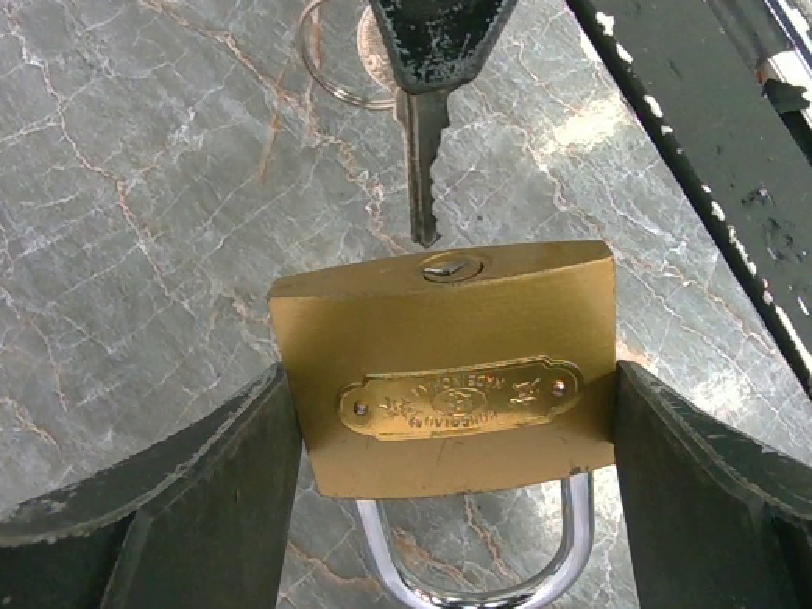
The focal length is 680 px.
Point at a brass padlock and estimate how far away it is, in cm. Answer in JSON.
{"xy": [449, 355], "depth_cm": 12.9}
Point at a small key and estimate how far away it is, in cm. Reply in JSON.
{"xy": [421, 109], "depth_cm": 11.0}
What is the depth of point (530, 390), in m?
0.13
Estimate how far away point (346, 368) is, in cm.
13.1
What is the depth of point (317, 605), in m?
0.19
